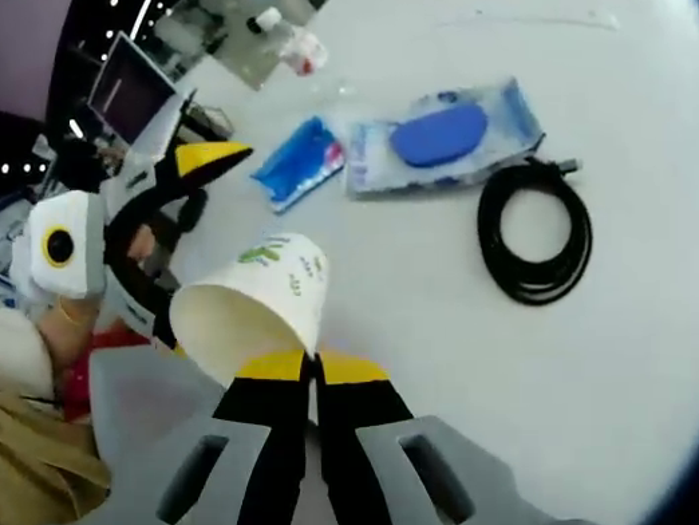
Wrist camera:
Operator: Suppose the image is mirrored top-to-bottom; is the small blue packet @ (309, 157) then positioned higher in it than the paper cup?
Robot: no
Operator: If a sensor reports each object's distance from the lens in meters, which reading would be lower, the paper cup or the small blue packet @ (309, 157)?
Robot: the paper cup
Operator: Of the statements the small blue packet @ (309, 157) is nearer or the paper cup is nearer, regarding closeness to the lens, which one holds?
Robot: the paper cup is nearer
